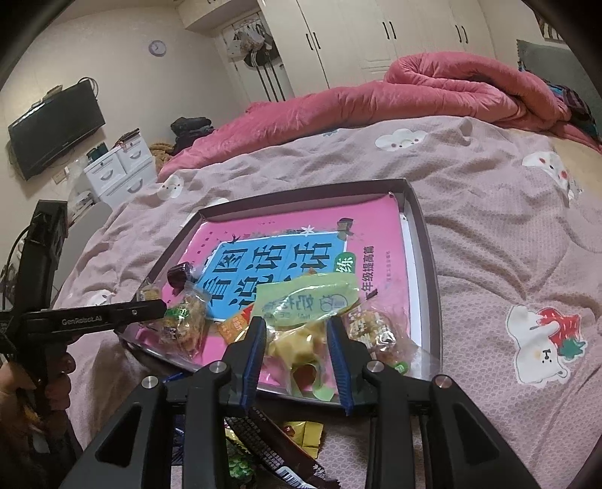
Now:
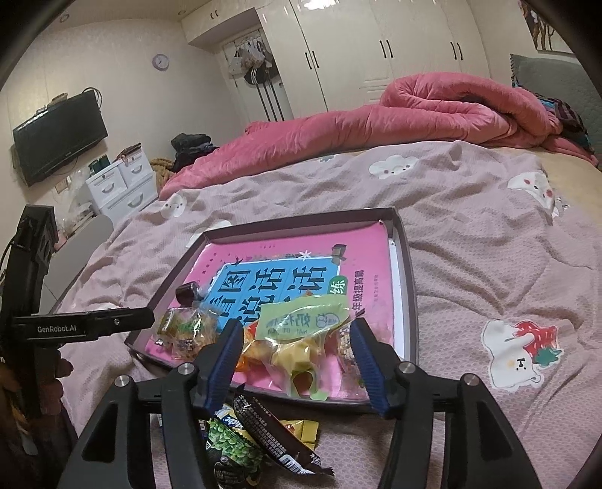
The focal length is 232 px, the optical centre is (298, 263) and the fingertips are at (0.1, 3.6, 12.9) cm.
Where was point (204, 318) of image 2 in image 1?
[193, 302]
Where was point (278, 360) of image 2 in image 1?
[275, 350]
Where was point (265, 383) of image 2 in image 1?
[261, 376]
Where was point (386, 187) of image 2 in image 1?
[395, 159]
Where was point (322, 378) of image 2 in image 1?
[327, 372]
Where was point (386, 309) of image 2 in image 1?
[400, 290]
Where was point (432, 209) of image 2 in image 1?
[446, 182]
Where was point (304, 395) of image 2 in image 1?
[307, 391]
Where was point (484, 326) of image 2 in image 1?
[508, 312]
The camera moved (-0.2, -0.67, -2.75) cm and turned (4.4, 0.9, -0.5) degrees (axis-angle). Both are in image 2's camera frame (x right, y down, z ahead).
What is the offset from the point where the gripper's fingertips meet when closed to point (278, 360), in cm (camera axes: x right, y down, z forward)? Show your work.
Same point in image 1: (275, 350)
Lens distortion: too large to triangulate
Estimated depth ≈ 15.8 cm
Right of the camera ≈ -1.5 cm
Down from the camera ≈ 7.1 cm
Offset = (right, down, depth) − fingertips = (-1.5, 7.1, 15.8) − (0.1, 3.6, 12.9) = (-1.6, 3.5, 2.9) cm
Between the fingers? no
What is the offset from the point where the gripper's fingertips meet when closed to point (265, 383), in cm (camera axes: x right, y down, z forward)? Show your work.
Same point in image 1: (261, 376)
Lens distortion: too large to triangulate
Estimated depth ≈ 17.3 cm
Right of the camera ≈ -2.7 cm
Down from the camera ≈ 10.0 cm
Offset = (right, down, depth) − fingertips = (-2.7, 10.0, 17.3) − (0.1, 3.6, 12.9) = (-2.8, 6.4, 4.4) cm
Between the fingers? no
